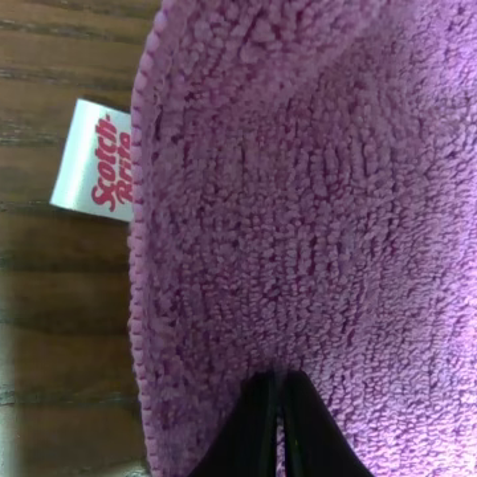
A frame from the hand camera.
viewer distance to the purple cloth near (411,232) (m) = 0.100
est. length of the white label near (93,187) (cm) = 2.0
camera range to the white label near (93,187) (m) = 0.082
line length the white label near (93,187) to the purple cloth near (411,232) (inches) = 2.7
